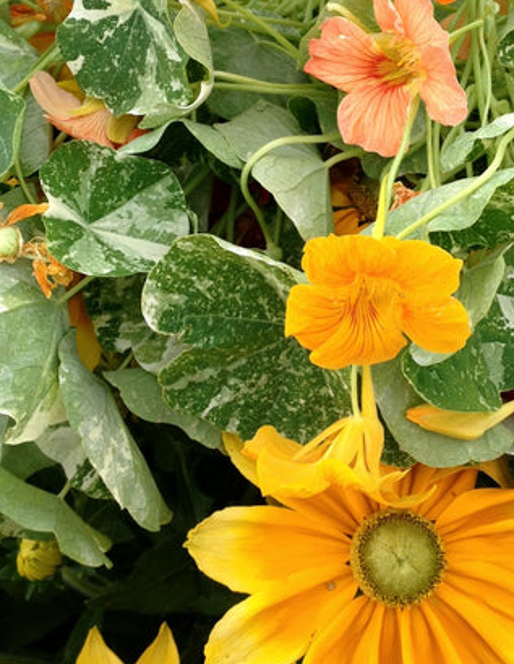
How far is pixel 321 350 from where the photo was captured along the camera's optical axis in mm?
414

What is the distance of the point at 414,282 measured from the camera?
395 millimetres

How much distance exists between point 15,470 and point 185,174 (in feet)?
0.57

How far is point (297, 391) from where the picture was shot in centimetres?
50

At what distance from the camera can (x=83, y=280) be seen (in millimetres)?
523

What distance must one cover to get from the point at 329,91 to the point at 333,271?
0.16m

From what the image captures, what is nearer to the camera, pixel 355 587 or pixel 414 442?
pixel 414 442

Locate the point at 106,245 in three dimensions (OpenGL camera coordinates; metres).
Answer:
(-0.06, 0.04, -0.48)

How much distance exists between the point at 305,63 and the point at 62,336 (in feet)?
0.52

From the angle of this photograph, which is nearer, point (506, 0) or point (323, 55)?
point (323, 55)

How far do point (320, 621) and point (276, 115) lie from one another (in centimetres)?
24

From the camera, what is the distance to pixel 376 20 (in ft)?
1.48

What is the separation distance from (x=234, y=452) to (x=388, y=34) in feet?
0.63

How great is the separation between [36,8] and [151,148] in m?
0.11

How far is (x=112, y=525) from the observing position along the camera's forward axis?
2.57 ft

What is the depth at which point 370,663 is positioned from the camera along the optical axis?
1.82 ft

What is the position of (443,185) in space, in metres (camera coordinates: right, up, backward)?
(0.07, 0.06, -0.46)

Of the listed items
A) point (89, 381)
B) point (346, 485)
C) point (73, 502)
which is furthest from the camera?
point (73, 502)

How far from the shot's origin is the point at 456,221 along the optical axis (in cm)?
41

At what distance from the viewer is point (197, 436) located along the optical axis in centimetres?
52

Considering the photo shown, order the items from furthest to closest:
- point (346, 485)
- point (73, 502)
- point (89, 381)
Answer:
1. point (73, 502)
2. point (89, 381)
3. point (346, 485)

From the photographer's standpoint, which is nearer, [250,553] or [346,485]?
[346,485]

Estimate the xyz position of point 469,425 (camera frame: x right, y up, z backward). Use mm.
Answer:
(86, -38, -473)
